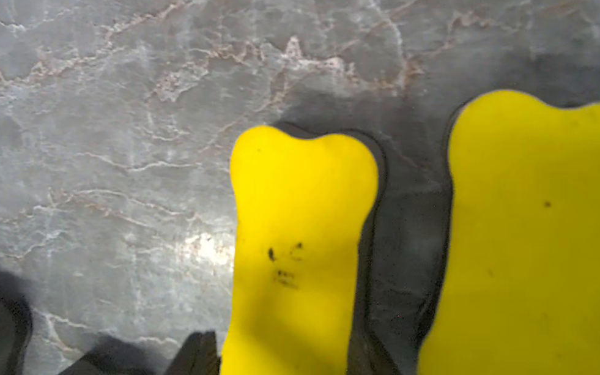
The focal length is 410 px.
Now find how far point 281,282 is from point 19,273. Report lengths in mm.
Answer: Roughly 126 mm in a straight line.
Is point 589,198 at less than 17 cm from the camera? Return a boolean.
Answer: True
